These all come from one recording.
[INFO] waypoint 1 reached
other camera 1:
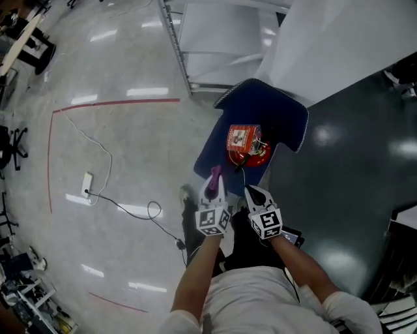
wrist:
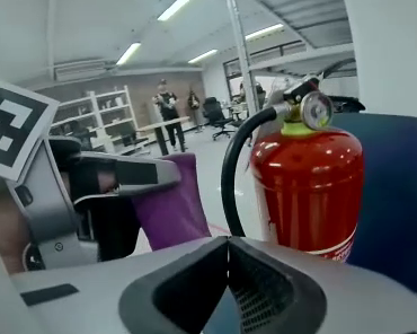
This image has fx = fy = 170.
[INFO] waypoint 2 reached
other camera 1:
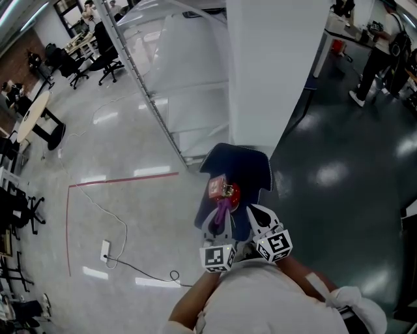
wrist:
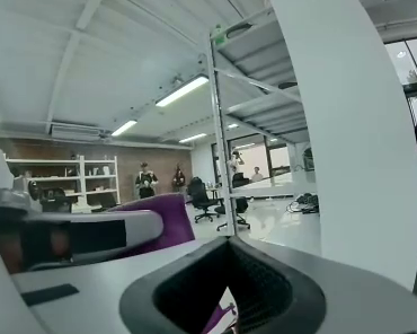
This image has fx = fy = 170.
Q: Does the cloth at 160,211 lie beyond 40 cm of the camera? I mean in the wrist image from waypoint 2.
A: No.
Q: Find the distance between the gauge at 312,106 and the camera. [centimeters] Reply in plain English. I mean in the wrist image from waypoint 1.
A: Along the camera's viewing axis, the gauge at 312,106 is 12.7 cm out.
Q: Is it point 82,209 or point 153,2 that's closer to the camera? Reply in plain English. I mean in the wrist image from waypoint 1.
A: Looking at point 82,209 and point 153,2, the camera sits closer to point 82,209.
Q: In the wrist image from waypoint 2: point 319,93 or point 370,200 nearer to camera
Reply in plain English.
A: Between point 319,93 and point 370,200, the lens is nearest to point 370,200.
